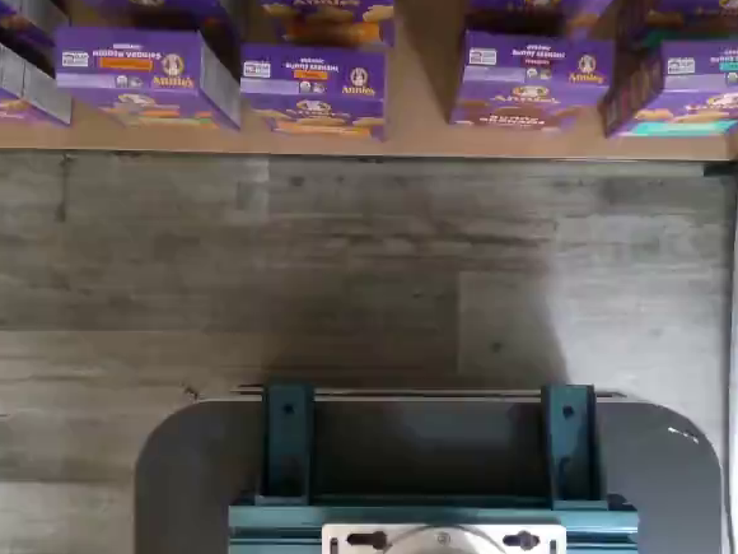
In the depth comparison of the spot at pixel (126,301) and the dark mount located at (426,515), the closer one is the dark mount located at (426,515).
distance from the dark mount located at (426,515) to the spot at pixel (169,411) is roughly 52 cm
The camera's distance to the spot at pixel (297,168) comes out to 101 cm.
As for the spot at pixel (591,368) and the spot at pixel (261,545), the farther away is the spot at pixel (591,368).
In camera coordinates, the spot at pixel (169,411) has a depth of 102 cm.
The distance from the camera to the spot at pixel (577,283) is 100 cm.
